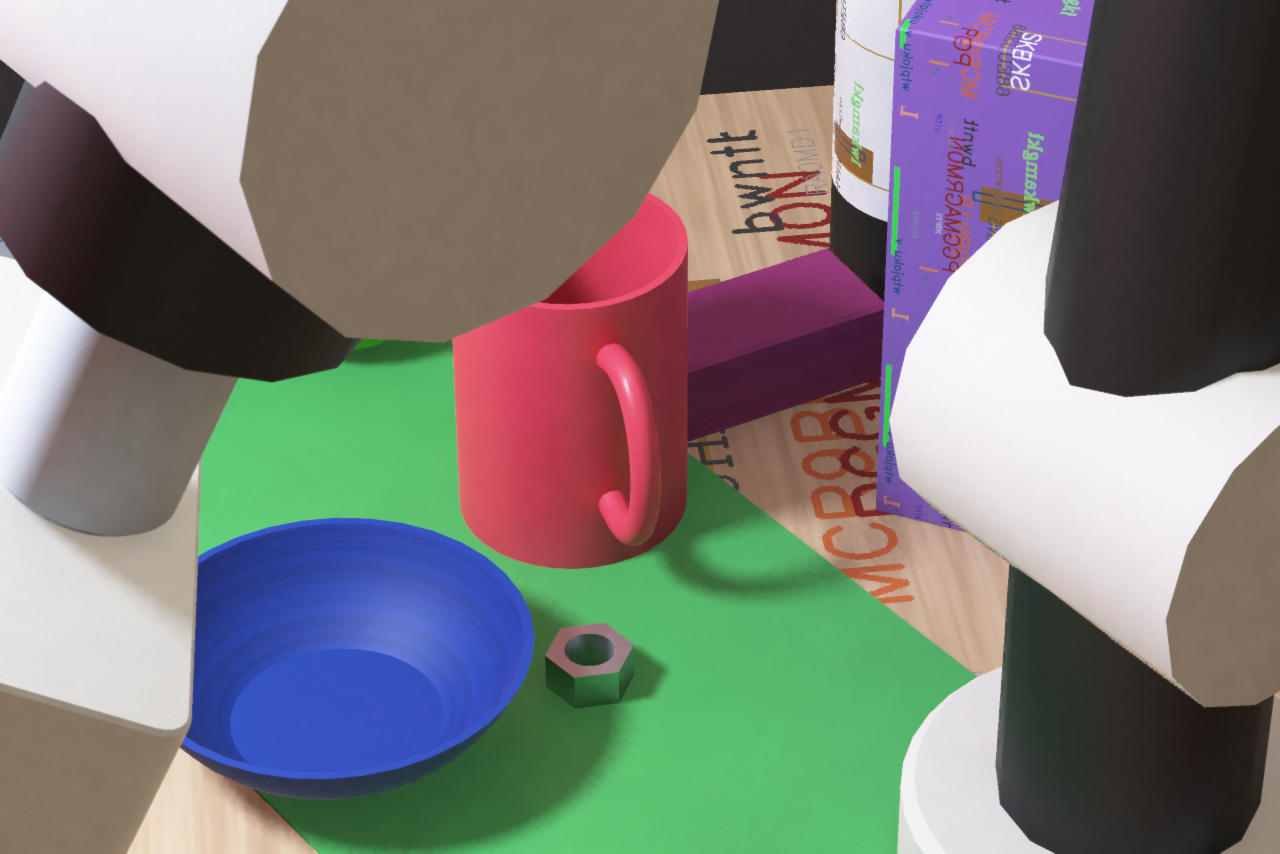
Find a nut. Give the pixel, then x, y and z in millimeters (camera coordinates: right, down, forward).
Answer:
[589, 679], at (-16, 82, 1214)

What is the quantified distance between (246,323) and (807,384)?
0.661 metres

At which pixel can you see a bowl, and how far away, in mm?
(349,656), 1236 mm

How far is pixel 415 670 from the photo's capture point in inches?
48.43

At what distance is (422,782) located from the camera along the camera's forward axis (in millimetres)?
1192

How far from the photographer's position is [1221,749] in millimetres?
1084

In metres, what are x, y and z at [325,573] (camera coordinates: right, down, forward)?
(-0.105, 0.049, 1.244)

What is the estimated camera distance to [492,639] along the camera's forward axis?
121.6 centimetres

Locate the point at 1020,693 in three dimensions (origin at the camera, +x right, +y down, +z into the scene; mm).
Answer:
(112, 78, 1096)

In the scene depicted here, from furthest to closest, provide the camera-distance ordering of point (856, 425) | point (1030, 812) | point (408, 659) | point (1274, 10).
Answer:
point (856, 425) → point (408, 659) → point (1030, 812) → point (1274, 10)

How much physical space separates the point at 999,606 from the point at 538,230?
0.598m

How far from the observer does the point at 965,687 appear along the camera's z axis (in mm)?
1175

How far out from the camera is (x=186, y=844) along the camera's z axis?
1171 millimetres

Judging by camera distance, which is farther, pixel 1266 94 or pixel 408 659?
pixel 408 659

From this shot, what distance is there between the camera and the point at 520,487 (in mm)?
1263

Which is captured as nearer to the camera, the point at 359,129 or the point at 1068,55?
the point at 359,129

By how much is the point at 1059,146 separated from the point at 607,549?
8.42 inches

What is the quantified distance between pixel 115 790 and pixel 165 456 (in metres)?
0.068

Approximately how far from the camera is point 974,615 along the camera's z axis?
4.133 feet
